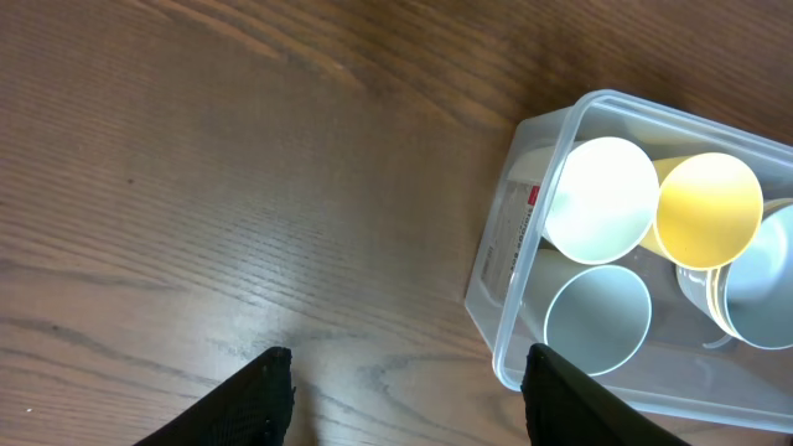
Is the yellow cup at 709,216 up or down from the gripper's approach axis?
down

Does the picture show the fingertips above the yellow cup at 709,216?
nope

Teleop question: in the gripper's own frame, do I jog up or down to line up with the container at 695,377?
down

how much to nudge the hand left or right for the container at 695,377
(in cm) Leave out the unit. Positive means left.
-26.1

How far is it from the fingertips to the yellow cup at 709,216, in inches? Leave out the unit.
10.9

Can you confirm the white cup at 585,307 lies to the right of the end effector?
yep

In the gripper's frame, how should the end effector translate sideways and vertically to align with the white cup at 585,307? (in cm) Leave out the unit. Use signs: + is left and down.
[-13.5, 11.0]

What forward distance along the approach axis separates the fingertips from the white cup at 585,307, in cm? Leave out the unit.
16.4

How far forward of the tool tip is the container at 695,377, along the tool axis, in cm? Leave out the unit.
18.6

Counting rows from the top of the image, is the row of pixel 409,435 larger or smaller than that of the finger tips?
larger

